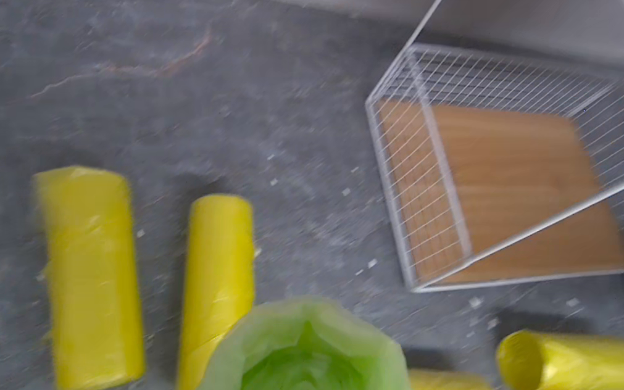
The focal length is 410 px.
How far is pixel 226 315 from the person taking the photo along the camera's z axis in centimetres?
27.3

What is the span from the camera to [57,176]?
0.886ft

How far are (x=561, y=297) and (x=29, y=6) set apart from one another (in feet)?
1.914

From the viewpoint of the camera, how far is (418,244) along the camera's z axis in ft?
1.254

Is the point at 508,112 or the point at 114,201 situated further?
the point at 508,112

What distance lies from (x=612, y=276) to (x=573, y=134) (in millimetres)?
171

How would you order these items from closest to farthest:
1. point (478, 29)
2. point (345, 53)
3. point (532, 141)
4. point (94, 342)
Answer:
point (94, 342) < point (345, 53) < point (532, 141) < point (478, 29)

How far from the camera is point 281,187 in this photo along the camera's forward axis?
38.1 cm

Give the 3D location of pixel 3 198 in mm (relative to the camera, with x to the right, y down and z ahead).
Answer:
(-228, 3, 294)

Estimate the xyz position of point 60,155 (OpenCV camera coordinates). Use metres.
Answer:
(-0.201, -0.029, 0.322)

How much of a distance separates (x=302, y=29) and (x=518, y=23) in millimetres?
339

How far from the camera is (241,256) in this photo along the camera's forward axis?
0.975 ft

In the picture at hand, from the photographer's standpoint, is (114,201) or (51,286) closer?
(51,286)

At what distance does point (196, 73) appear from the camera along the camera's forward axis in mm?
400

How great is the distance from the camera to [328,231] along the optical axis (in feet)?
1.248

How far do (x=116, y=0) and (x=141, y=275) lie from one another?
259 millimetres

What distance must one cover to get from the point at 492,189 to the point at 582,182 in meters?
0.140

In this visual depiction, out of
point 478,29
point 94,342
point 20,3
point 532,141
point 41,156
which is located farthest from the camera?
point 478,29

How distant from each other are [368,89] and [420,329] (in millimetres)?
246

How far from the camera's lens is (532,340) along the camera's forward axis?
36.1 cm

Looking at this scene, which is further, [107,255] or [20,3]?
[20,3]

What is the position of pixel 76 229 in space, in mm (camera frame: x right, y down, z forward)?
(-154, 21, 260)

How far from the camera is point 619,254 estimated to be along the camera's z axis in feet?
1.591
